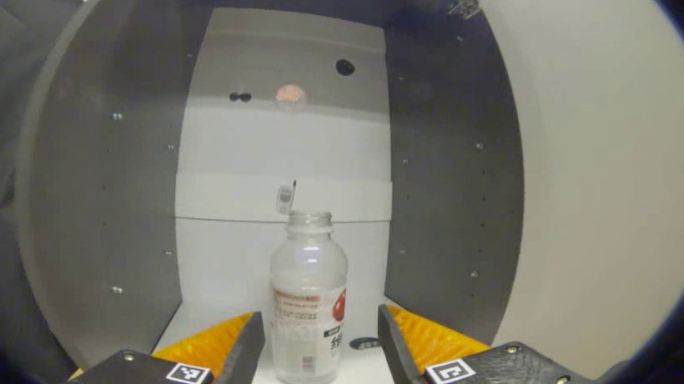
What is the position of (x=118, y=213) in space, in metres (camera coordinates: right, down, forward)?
(-0.195, 0.027, 0.174)

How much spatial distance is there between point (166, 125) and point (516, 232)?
430mm

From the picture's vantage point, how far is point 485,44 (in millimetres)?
234

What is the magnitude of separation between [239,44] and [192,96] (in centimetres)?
14.8

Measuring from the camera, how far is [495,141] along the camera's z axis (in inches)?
9.84

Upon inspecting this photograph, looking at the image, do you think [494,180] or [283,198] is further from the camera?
[283,198]

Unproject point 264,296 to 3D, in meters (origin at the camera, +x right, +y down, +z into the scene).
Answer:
(-0.124, 0.199, 0.399)

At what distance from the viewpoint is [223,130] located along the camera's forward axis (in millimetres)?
384

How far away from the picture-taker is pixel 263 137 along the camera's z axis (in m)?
0.41

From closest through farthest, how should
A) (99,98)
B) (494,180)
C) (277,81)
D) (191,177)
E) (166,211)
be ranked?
(99,98)
(494,180)
(166,211)
(191,177)
(277,81)

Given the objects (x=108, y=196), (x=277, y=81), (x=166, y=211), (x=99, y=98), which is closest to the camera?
(x=99, y=98)

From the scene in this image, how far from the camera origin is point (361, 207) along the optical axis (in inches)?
18.07

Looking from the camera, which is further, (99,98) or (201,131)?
(201,131)

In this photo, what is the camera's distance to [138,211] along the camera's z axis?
0.713 feet

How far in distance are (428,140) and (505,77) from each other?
6.70 inches

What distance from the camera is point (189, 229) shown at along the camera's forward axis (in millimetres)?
361

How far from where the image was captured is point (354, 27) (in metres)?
0.48

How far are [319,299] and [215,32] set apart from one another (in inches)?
20.46

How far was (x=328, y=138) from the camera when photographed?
445 mm

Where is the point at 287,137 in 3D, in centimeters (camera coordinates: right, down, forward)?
(-8.9, -10.1, 42.1)

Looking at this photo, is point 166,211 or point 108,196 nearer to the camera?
point 108,196

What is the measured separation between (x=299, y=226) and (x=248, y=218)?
0.22 m

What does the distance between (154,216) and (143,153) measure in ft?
0.31
